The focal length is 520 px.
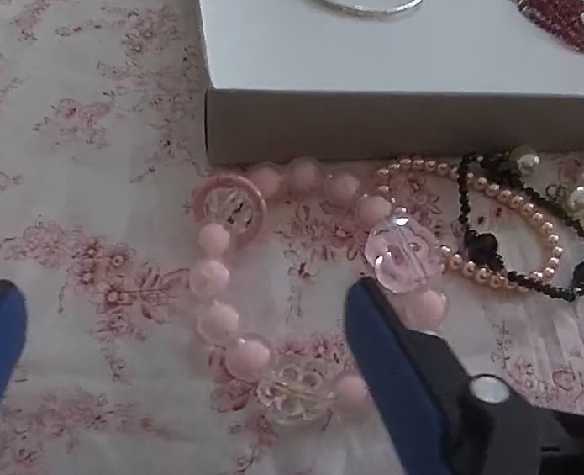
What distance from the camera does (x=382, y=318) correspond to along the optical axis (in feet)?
0.34

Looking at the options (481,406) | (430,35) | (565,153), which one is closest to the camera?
(481,406)

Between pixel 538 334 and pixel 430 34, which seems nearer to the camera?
pixel 538 334

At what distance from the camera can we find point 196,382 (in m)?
0.13

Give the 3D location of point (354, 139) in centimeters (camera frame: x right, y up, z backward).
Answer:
(2.1, 3.2, -17.0)

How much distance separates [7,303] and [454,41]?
0.22m

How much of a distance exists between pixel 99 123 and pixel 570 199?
0.18 meters

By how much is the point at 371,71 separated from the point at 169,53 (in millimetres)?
87

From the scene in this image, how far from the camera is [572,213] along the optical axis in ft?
0.58

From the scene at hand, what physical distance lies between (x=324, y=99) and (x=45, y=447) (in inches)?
5.02

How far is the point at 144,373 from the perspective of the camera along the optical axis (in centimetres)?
13.3

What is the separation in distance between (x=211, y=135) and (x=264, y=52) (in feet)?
0.22

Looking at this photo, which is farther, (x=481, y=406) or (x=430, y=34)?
(x=430, y=34)

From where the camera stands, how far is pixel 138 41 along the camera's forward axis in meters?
0.21

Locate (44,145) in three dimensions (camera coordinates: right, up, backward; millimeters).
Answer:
(-89, 32, -170)

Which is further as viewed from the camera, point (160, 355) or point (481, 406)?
point (160, 355)

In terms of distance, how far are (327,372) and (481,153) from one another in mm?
103

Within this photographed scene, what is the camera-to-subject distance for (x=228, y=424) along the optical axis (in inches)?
5.09

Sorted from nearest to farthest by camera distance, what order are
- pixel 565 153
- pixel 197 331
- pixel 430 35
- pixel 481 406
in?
1. pixel 481 406
2. pixel 197 331
3. pixel 565 153
4. pixel 430 35

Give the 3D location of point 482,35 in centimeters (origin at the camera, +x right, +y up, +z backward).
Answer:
(10.2, 9.8, -23.9)

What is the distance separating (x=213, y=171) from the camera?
0.568 feet

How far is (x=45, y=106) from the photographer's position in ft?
0.59

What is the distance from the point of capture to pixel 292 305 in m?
0.15
